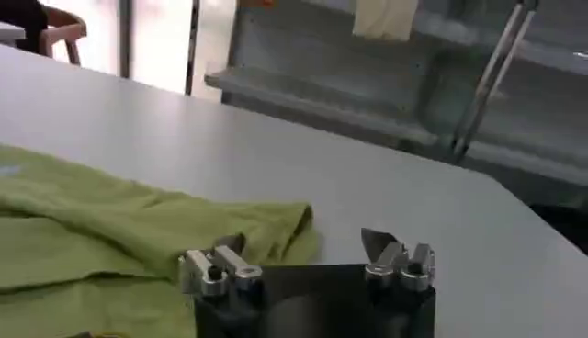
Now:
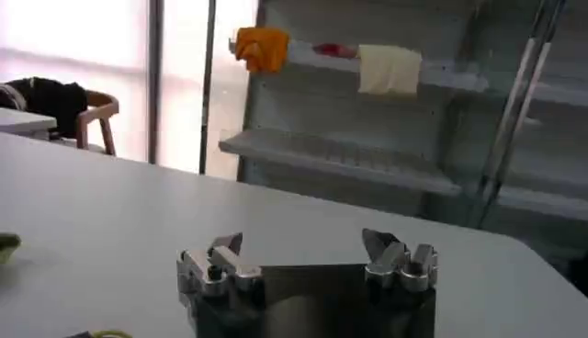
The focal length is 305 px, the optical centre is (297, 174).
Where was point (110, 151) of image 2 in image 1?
hidden
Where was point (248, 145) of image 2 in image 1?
[234, 81]
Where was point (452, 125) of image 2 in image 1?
[434, 79]
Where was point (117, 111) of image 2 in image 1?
[84, 33]
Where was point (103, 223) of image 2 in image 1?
[112, 127]
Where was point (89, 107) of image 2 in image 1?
[51, 27]
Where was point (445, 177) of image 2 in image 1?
[422, 128]
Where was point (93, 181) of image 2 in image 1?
[88, 91]
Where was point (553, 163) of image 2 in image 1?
[519, 124]
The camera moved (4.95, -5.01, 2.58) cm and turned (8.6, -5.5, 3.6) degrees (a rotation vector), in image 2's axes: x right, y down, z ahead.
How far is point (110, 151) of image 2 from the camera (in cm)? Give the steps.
Match in image 1: hidden, so can't triangulate
Estimated depth ≈ 164.6 cm
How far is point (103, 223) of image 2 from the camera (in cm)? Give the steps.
Match in image 1: (112, 127)
Lens distortion: small
Without the rotation = (112, 127) rotated by (-8.6, 5.5, -3.6) degrees = (150, 184)
Shift in x = 150 - 103 = 47 px
Pixels from centre = 150 - 297 = -147 px
Depth = (focal length * move right - pixels from centre * move ahead) / shift = (305 * 4.95 - (-147) * 2.58) / 47 = (1509.75 - (-379.26)) / 47 = 1889.01 / 47 = 40.2 cm
